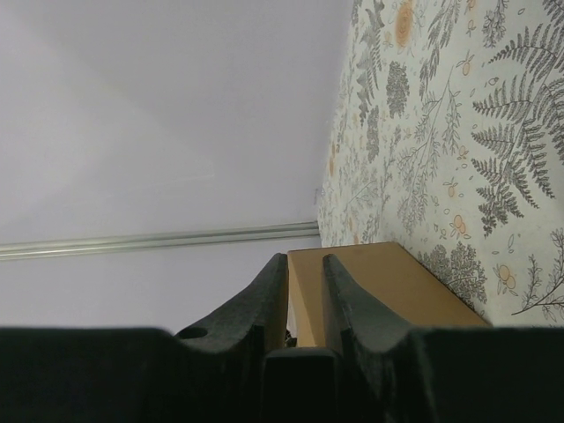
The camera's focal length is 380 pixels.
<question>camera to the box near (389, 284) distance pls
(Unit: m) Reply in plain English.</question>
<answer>About 0.314 metres from the camera.</answer>
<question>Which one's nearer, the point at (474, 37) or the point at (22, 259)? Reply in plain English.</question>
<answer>I'd say the point at (474, 37).</answer>
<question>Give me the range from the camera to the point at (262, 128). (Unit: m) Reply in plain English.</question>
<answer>0.734 metres from the camera.</answer>
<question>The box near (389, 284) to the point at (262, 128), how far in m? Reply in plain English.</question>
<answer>Around 0.490 metres, point to point.</answer>
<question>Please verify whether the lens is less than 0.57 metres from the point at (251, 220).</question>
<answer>nope</answer>
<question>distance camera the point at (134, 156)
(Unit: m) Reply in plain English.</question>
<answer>It's roughly 0.764 metres from the lens.</answer>
